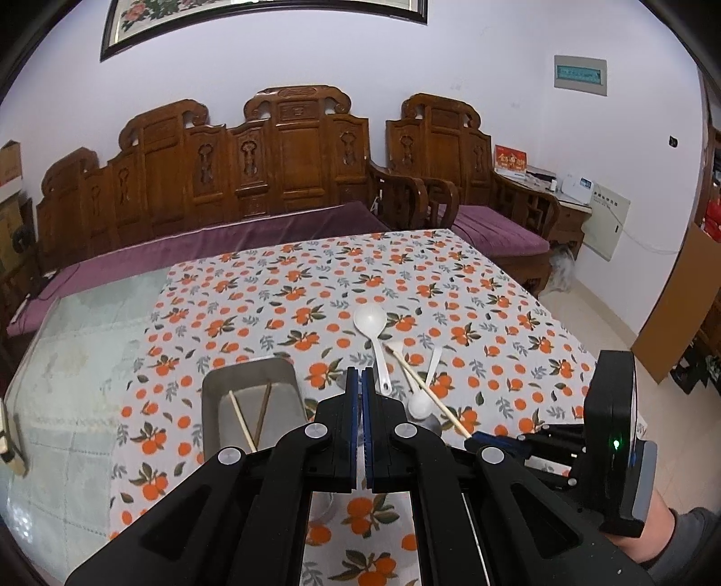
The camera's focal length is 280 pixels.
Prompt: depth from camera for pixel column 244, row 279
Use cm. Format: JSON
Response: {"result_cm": 57.9}

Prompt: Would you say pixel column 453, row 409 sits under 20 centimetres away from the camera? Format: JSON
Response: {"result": false}

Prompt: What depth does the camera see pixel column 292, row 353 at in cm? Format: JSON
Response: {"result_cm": 41.8}

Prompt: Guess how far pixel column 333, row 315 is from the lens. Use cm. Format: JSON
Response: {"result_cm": 49.3}

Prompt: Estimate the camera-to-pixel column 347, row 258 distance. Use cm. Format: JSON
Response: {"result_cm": 66.3}

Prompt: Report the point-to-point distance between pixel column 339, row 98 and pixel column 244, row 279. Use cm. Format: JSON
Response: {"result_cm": 109.8}

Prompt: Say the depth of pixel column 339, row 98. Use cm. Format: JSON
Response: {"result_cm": 108.1}

